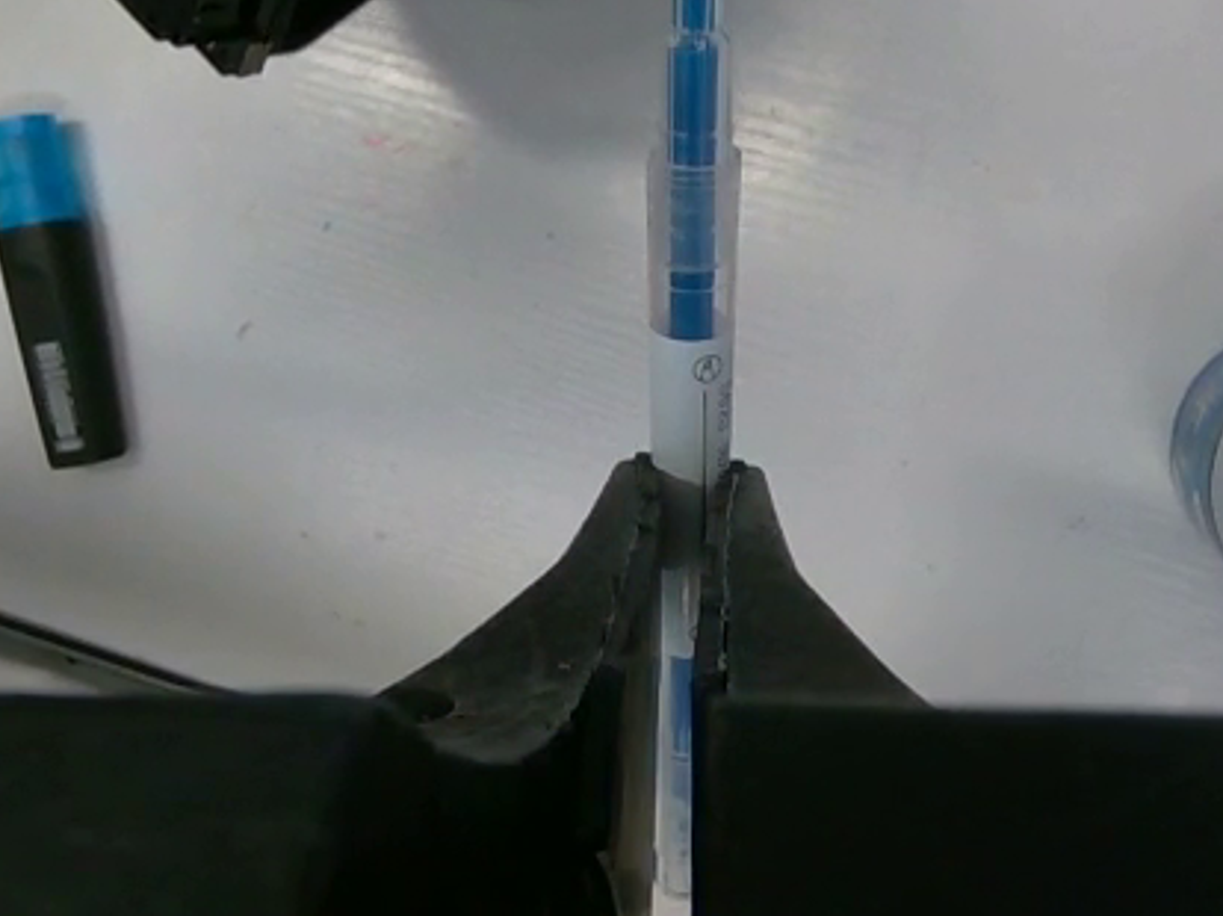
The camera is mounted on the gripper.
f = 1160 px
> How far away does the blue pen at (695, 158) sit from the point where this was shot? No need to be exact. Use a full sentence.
The blue pen at (695, 158) appears at a camera distance of 120 mm.
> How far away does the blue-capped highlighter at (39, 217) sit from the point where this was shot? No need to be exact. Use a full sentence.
The blue-capped highlighter at (39, 217) appears at a camera distance of 336 mm.
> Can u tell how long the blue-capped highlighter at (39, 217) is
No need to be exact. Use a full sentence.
A ruler laid along the blue-capped highlighter at (39, 217) would read about 104 mm.
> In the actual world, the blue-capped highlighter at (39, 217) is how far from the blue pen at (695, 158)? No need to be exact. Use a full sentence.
The straight-line distance between the blue-capped highlighter at (39, 217) and the blue pen at (695, 158) is 295 mm.
